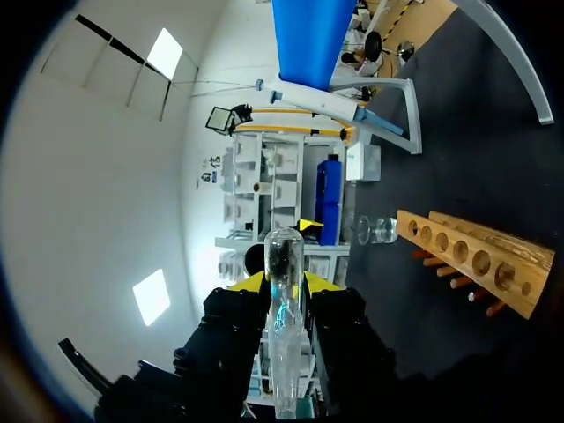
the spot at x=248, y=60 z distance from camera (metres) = 2.2
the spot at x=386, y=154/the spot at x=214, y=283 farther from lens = spot at x=214, y=283
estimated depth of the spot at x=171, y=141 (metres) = 2.0
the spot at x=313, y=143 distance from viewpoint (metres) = 2.2
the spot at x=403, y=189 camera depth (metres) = 0.3
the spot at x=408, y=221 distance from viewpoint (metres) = 0.2
